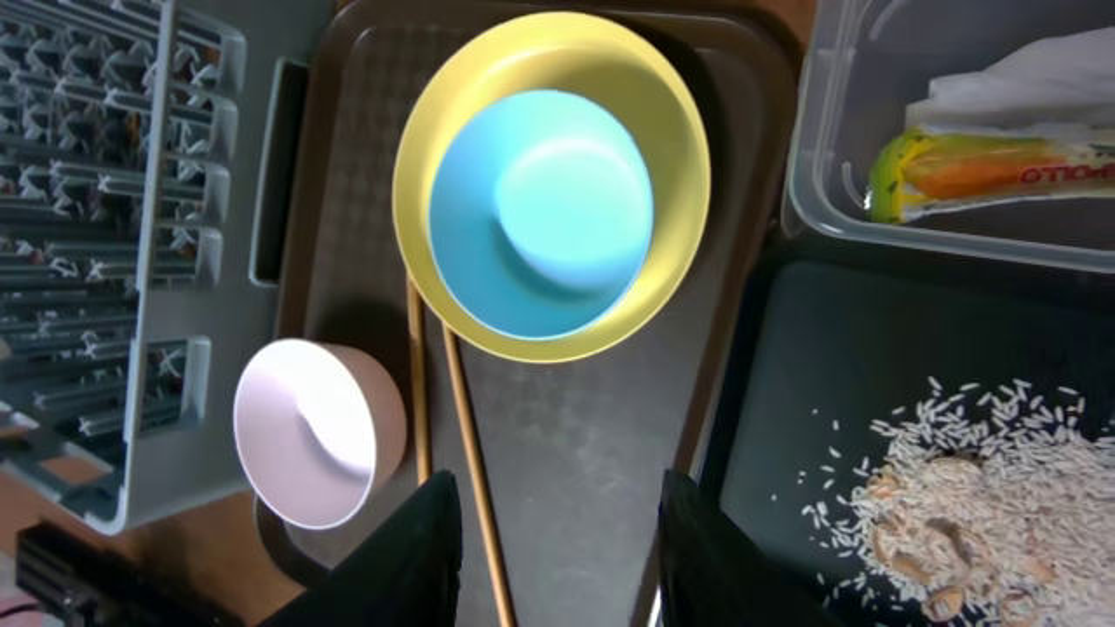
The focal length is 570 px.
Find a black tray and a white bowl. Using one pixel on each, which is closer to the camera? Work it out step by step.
Black tray: at (786, 401), depth ≈ 27.9 cm
White bowl: at (321, 432), depth ≈ 39.7 cm
Comparison: 27.9 < 39.7
Closer to the camera: black tray
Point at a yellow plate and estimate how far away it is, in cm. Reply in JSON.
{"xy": [662, 105], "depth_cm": 28.5}
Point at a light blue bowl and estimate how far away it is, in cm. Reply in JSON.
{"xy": [542, 208], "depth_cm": 32.0}
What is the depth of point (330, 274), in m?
0.388
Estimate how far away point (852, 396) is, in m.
0.267
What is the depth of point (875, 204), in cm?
24.6
